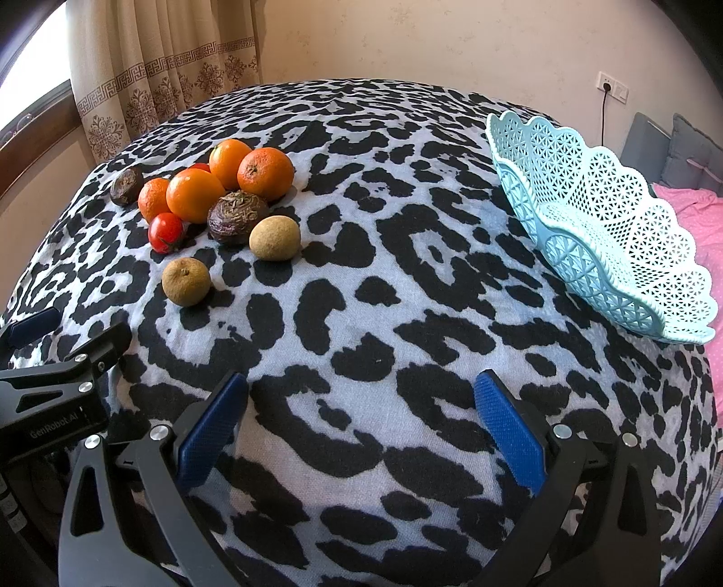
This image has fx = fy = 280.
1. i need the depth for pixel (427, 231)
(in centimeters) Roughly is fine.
Estimated at 16cm.
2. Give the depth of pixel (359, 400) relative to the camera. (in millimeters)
I'd say 104mm.
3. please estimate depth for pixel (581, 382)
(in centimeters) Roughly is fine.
Somewhere near 10cm.
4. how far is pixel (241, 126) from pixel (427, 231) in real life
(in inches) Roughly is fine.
My estimate is 10in.
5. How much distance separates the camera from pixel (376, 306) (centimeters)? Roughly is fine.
Somewhere near 13cm.
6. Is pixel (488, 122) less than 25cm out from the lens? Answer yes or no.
yes
